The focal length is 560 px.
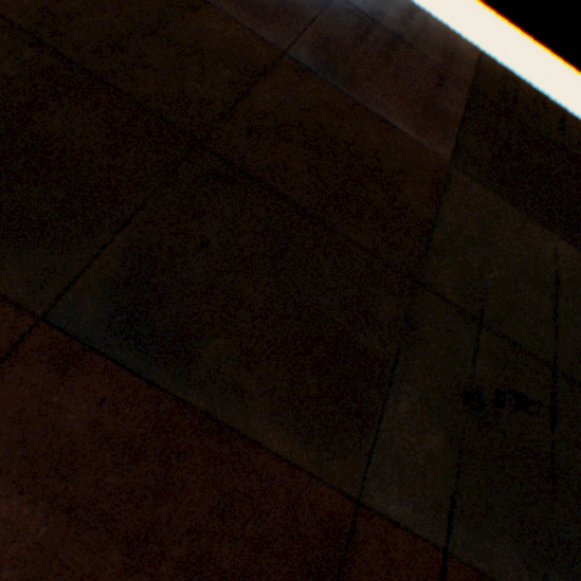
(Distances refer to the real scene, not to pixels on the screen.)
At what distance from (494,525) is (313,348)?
1.20m

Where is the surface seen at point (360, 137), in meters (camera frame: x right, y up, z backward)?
(0.50, 1.08, -4.15)

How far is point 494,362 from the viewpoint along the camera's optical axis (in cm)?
331

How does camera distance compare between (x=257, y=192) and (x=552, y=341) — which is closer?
(x=257, y=192)

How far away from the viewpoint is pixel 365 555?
7.30ft

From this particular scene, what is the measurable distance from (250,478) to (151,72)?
2.55m

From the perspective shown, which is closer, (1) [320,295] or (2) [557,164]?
(1) [320,295]

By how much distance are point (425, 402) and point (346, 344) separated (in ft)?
1.67

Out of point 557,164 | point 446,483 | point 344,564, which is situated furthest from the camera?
point 557,164

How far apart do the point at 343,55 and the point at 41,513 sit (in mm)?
4200

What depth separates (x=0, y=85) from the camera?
2.91 m

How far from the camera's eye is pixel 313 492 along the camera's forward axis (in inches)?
90.4

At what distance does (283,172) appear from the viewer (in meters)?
3.51

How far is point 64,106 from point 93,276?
1.11m

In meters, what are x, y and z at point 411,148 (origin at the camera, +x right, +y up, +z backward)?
(0.92, 1.06, -4.39)

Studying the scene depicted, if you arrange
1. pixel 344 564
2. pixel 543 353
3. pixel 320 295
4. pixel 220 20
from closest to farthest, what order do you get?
1. pixel 344 564
2. pixel 320 295
3. pixel 543 353
4. pixel 220 20

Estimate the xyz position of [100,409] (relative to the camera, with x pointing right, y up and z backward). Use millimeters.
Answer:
(-731, -464, -2118)

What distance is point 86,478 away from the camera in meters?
1.94

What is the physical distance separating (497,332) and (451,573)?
1.61m

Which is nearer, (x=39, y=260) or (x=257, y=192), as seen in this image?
(x=39, y=260)

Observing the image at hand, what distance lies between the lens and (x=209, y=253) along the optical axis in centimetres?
285

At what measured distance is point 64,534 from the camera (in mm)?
1805

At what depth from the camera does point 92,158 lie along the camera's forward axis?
288 centimetres
